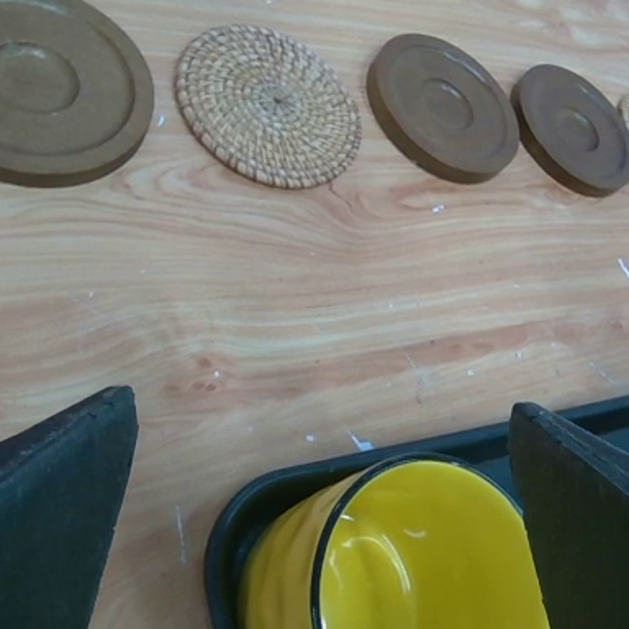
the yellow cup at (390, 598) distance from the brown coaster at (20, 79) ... 0.281 m
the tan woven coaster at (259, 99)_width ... 0.106 m
